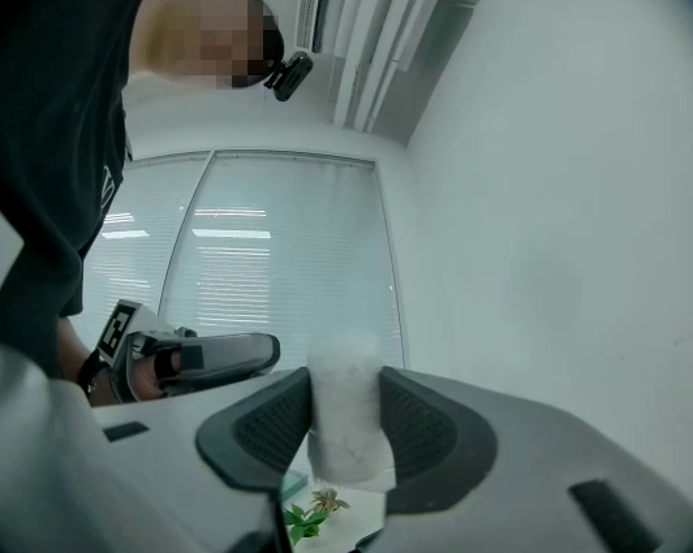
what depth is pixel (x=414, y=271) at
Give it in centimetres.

99.6 centimetres, roughly.

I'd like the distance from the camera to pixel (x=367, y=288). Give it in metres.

It's about 0.928 metres away.

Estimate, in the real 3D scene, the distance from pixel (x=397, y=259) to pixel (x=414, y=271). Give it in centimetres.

approx 10.8 centimetres

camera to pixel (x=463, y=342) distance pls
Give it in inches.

Somewhere near 32.1 inches.

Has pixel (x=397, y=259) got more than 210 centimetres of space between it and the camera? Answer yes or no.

No

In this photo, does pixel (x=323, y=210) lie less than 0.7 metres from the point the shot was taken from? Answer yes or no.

No

